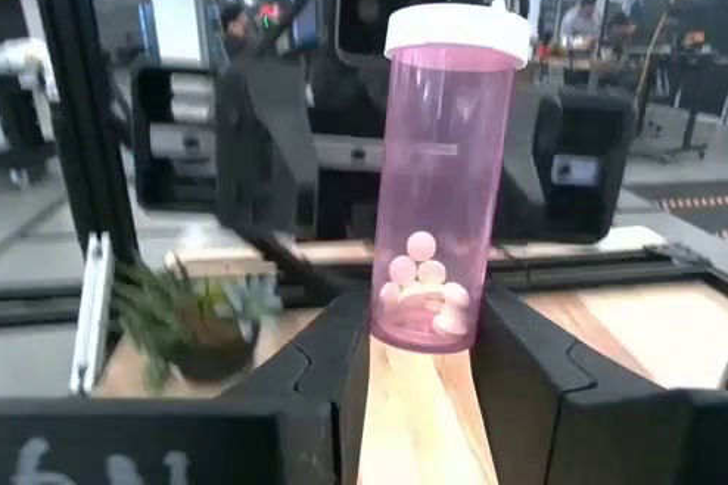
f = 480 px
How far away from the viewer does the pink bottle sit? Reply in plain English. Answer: Around 86 millimeters.
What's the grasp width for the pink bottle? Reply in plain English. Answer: Probably around 23 millimeters.
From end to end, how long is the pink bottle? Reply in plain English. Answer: 66 millimeters, roughly.
